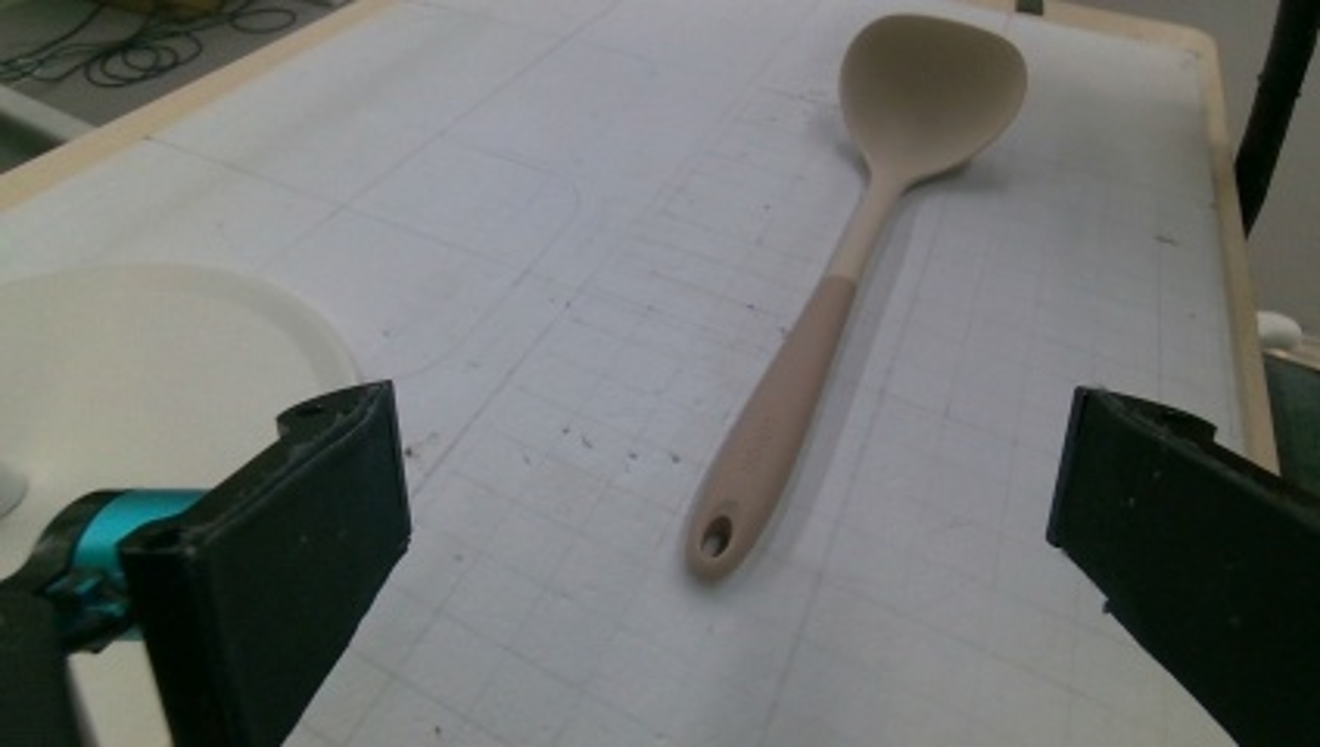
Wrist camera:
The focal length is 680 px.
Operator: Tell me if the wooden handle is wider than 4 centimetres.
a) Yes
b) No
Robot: b)
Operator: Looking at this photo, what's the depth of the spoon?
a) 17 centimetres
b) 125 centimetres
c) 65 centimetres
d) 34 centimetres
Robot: d)
